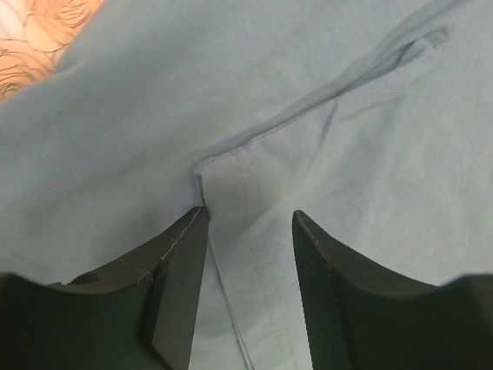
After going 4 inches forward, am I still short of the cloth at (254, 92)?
no

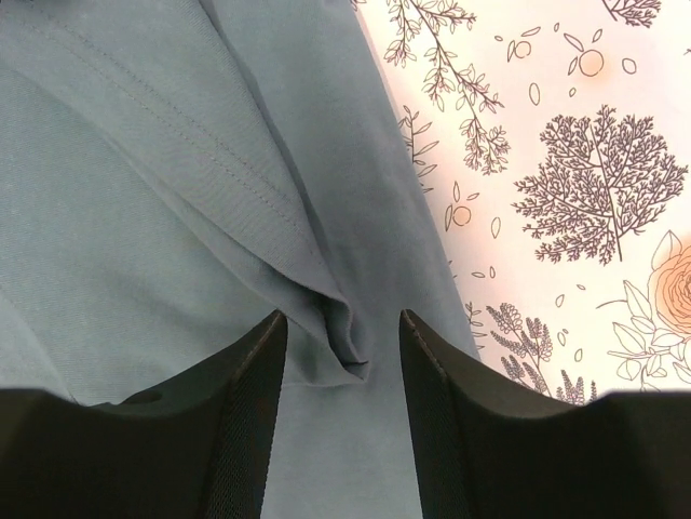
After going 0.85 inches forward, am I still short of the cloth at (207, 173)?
yes

